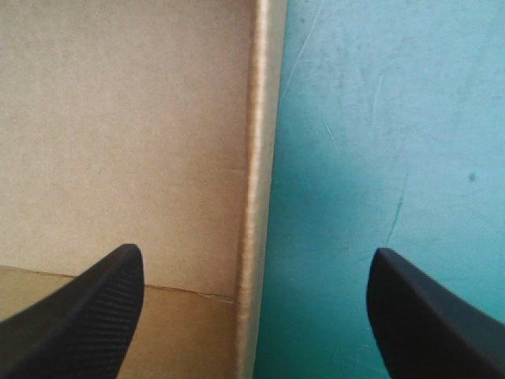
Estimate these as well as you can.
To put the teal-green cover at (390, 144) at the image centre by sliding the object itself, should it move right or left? left
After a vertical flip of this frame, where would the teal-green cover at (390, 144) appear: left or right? right
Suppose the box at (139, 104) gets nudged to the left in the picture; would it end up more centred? no
